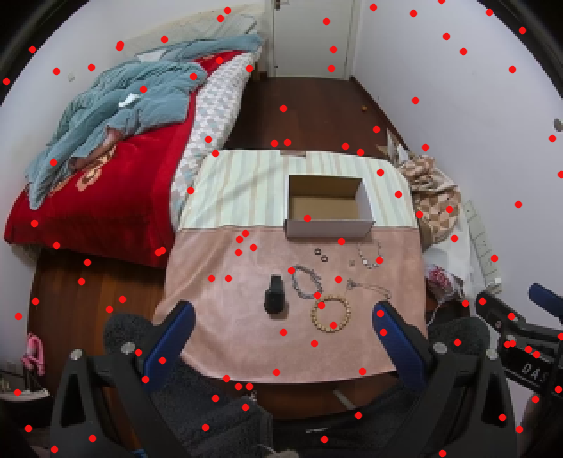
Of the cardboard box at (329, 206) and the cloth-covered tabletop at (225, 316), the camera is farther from the cardboard box.
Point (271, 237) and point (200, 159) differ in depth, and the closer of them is point (271, 237).
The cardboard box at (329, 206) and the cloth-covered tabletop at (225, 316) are 33.9 centimetres apart.
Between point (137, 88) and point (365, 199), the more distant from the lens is point (137, 88).
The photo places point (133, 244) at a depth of 57.9 centimetres.
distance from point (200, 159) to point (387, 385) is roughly 108.4 centimetres
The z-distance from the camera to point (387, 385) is 66.0 centimetres.
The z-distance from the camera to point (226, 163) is 57.4 centimetres.
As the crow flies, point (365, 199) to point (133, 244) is 68.8 centimetres.
